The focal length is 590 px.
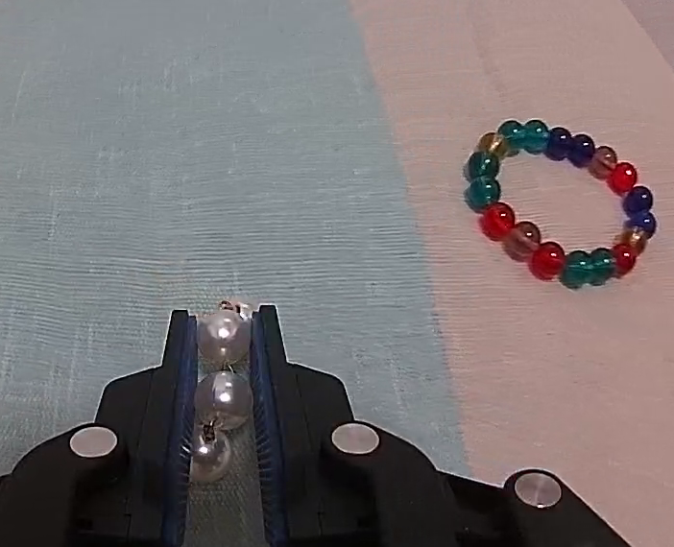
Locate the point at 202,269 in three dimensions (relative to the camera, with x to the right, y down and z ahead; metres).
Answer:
(-0.034, -0.001, 0.147)

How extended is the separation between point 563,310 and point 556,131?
6.2 cm

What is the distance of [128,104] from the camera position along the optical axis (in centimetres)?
16.9

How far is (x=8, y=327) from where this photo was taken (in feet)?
0.422

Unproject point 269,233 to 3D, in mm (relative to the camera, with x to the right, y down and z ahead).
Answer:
(-18, -11, 155)

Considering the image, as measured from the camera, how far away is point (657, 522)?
0.447 feet

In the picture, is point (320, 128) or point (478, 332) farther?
point (320, 128)

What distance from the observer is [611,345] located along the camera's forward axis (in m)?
0.158

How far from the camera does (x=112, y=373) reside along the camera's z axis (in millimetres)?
130

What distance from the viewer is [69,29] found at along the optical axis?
0.181 metres

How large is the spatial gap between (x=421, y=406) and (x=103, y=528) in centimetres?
9.0

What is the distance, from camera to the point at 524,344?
0.503 ft

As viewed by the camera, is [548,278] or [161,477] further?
[548,278]

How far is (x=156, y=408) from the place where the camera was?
0.088 meters

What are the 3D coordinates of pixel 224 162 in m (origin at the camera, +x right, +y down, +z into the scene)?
(-0.032, -0.031, 0.164)

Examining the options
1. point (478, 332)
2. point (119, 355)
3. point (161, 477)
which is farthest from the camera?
point (478, 332)

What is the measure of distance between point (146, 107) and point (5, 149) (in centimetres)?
4.6

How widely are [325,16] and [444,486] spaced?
0.590 feet

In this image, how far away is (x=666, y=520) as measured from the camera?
137mm

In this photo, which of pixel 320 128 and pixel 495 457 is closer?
pixel 495 457

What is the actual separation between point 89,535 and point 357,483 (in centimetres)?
3.5

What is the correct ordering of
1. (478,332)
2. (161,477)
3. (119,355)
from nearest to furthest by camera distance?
1. (161,477)
2. (119,355)
3. (478,332)

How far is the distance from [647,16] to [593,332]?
19.1 centimetres
